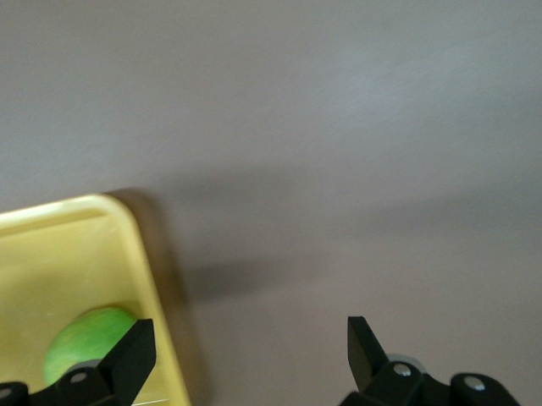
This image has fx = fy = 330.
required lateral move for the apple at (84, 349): left
